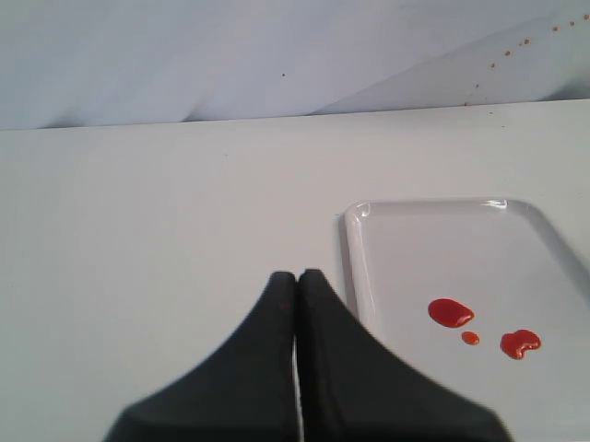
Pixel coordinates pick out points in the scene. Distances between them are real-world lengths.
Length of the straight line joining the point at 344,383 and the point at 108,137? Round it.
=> 65 cm.
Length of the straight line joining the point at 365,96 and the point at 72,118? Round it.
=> 43 cm.
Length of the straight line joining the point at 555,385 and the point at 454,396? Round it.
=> 30 cm.
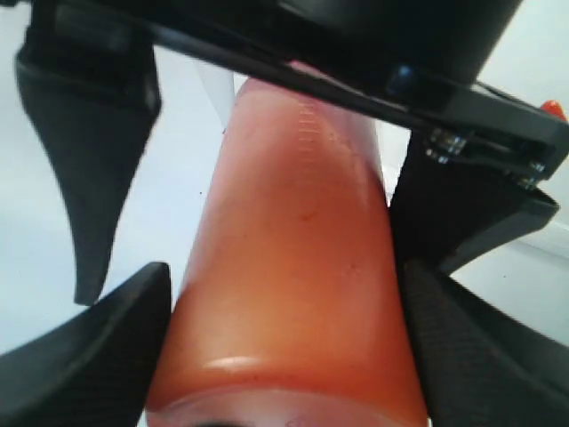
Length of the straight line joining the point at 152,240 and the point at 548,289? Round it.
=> 44 cm.
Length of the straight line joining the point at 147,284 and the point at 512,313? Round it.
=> 29 cm.
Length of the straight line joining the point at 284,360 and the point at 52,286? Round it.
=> 51 cm.
